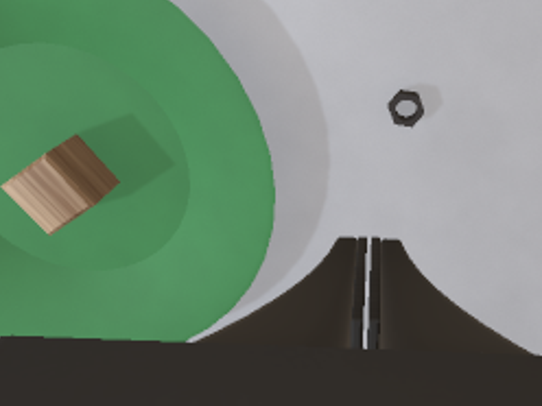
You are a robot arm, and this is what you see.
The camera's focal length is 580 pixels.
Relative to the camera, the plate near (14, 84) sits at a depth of 258 millimetres.
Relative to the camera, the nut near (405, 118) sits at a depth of 231 millimetres.
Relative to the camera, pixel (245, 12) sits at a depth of 230 millimetres.
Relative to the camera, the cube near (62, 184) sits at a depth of 244 millimetres.
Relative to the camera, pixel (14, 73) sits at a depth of 256 millimetres.
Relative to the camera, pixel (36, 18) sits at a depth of 240 millimetres.
